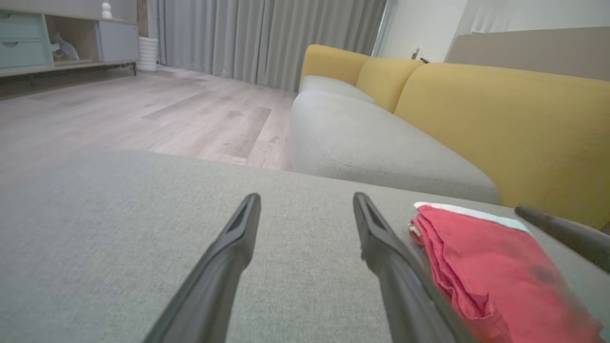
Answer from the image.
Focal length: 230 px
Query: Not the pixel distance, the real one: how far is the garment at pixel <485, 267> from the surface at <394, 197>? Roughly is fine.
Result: 18 cm
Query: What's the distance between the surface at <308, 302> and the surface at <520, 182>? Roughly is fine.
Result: 79 cm
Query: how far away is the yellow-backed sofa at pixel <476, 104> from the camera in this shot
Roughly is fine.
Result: 88 cm
